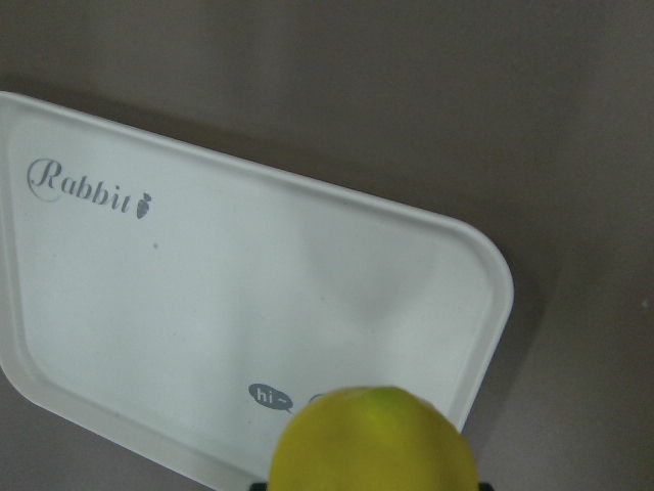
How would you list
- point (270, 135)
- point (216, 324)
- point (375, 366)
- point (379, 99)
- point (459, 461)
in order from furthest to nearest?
1. point (216, 324)
2. point (375, 366)
3. point (270, 135)
4. point (379, 99)
5. point (459, 461)

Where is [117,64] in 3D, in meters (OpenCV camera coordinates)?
(-0.106, -0.090, 0.236)

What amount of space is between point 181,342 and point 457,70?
215 mm

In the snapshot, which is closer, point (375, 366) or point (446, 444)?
point (446, 444)

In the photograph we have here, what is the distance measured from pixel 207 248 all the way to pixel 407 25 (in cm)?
14.8

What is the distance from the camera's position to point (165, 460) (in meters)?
0.318

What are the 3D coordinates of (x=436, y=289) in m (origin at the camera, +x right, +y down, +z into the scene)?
(0.051, 0.022, 0.222)

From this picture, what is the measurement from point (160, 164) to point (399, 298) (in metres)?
0.141

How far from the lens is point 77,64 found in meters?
0.244

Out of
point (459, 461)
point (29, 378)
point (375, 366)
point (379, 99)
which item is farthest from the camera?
point (29, 378)

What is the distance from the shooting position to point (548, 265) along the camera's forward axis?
0.204 m

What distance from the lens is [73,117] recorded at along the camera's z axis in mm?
242

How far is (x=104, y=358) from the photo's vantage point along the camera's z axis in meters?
0.316

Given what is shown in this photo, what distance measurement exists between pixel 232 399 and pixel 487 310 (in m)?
0.165

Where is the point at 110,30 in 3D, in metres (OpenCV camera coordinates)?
(-0.106, -0.105, 0.231)

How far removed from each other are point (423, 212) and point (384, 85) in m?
0.056

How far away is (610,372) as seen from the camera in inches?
8.35

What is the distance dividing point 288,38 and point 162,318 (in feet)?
0.581

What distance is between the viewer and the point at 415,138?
0.665 feet

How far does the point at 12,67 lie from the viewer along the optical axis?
0.257 metres

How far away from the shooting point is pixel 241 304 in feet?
0.861

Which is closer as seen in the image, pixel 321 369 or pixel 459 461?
pixel 459 461

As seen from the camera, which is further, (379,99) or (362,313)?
(362,313)
